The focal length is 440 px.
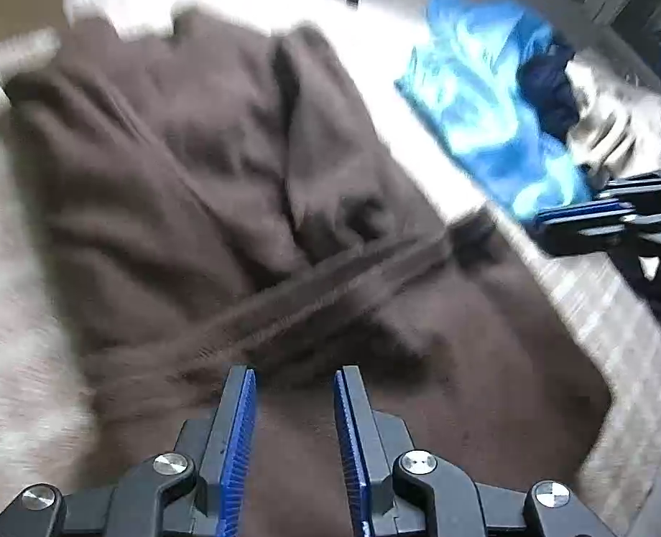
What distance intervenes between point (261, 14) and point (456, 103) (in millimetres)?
193

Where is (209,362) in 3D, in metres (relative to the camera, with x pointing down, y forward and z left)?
(0.037, 0.167, 0.047)

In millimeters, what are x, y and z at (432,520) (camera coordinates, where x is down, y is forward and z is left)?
(41, 62, -17)

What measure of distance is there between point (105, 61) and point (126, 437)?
20.9 cm

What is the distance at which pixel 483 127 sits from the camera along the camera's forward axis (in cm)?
36.5

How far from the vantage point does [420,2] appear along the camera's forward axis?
50.8 cm

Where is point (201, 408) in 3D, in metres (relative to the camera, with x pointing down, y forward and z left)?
(0.053, 0.158, 0.048)

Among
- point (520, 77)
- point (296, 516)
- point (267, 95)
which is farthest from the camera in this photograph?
point (520, 77)

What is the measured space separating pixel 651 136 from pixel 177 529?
618 millimetres

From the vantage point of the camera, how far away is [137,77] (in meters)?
0.23

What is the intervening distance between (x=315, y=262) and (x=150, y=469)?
0.14 m

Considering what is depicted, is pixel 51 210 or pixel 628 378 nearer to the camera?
pixel 51 210

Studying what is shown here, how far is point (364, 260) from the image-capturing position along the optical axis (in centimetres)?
20.1

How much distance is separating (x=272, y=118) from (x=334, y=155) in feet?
0.15

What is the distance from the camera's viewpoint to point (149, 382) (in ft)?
0.51

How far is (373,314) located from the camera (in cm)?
19.3

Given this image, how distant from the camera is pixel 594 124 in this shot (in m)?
0.40

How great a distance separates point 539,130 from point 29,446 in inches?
18.45

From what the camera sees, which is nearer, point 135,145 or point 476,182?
point 135,145

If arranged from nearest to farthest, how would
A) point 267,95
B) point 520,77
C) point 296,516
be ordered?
point 296,516, point 267,95, point 520,77

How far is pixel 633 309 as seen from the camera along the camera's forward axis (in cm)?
35.3

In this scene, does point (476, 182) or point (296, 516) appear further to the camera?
point (476, 182)

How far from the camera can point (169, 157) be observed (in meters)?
0.20
